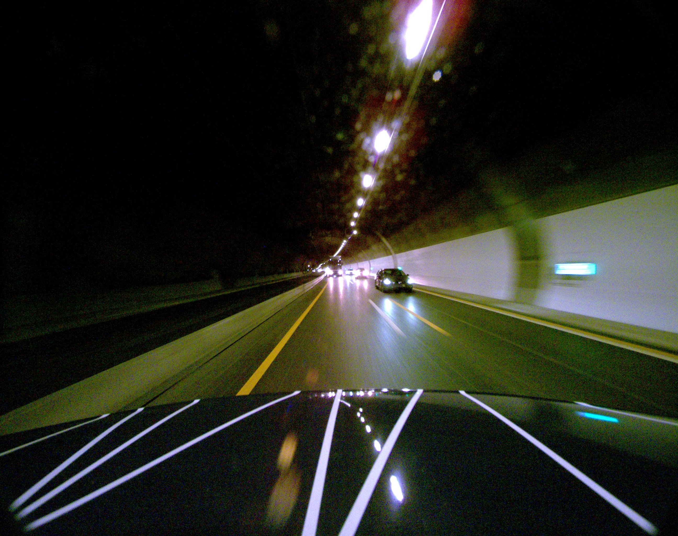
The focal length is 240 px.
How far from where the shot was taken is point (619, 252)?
5904 millimetres

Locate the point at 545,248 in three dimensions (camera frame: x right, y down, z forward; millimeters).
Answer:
(6865, -732, 7957)

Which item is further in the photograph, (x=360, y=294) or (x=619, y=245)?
(x=360, y=294)

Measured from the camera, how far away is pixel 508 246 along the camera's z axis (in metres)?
9.73

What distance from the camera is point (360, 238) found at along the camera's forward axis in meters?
39.4

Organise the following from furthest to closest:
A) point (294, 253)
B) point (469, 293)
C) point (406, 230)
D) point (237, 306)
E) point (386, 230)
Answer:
point (294, 253)
point (386, 230)
point (406, 230)
point (469, 293)
point (237, 306)

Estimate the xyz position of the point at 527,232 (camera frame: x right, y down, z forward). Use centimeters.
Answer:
(677, -139, 862)

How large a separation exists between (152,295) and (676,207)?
18.2 m

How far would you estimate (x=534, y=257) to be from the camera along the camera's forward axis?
855 centimetres

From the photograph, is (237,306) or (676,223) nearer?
(676,223)

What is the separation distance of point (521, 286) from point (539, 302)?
1062mm

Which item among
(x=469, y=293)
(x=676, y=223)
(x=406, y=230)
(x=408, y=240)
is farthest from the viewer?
(x=408, y=240)

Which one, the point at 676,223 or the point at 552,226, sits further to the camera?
the point at 552,226

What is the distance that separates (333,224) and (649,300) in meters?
32.4

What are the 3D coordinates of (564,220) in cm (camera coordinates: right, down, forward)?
(669, -148, 711)

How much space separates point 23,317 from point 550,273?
16.6m

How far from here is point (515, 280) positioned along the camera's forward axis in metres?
9.46

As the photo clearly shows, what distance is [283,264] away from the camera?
4314 centimetres

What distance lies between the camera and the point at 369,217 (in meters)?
24.8

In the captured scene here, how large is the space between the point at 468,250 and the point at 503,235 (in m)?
2.92

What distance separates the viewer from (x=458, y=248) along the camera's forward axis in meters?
13.7

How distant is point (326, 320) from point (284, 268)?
3851cm

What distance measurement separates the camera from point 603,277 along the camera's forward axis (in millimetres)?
6272
